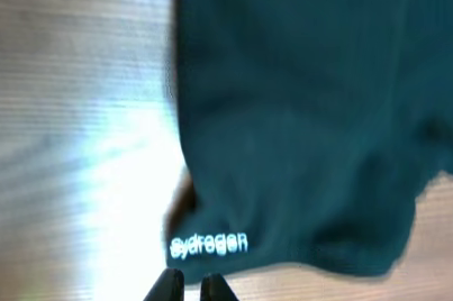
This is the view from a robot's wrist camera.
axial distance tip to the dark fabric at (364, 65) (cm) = 12
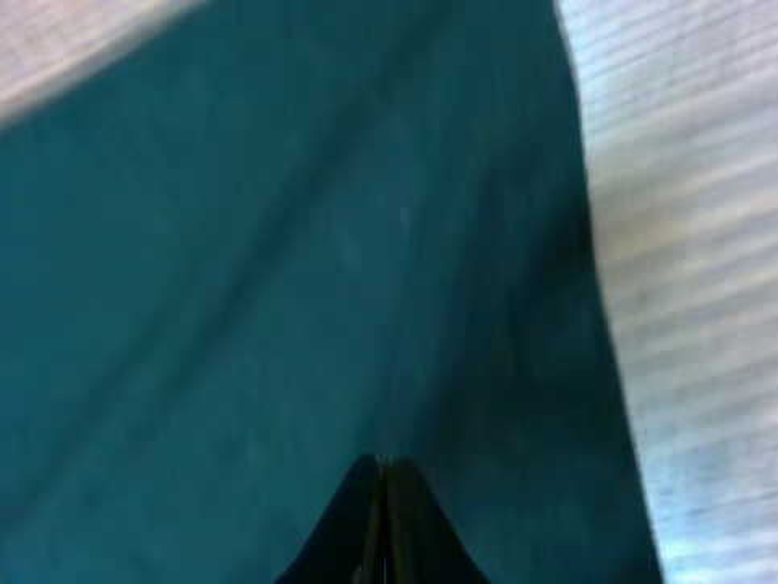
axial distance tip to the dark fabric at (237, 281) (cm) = 9
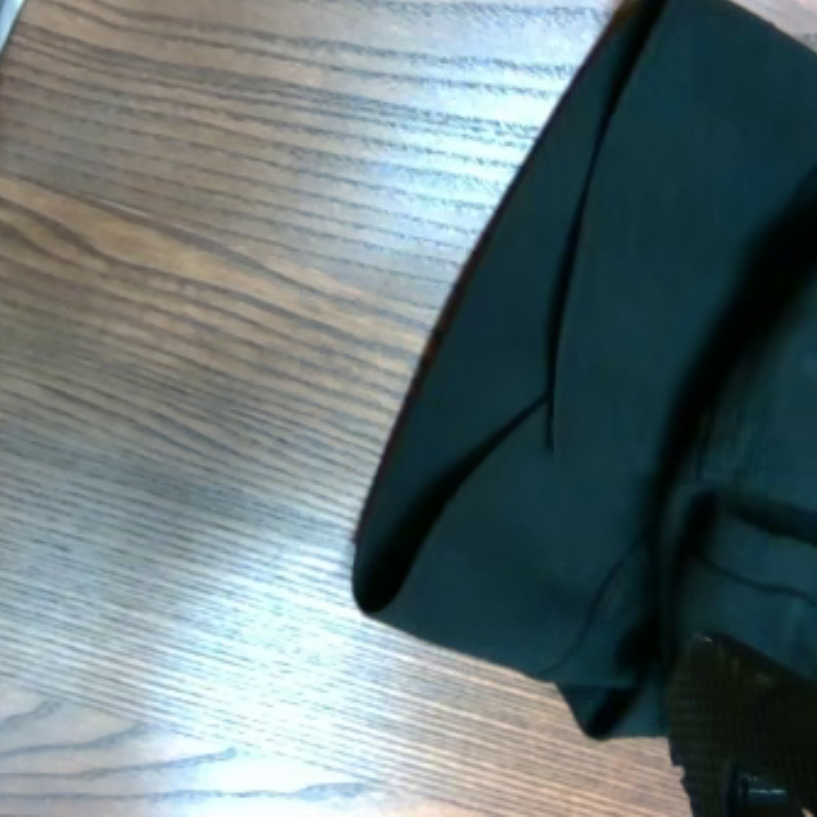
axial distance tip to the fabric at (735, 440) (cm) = 13
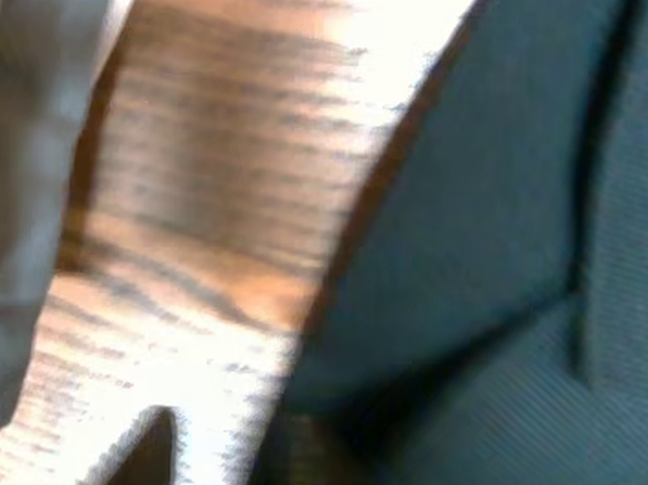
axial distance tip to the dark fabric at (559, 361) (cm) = 2
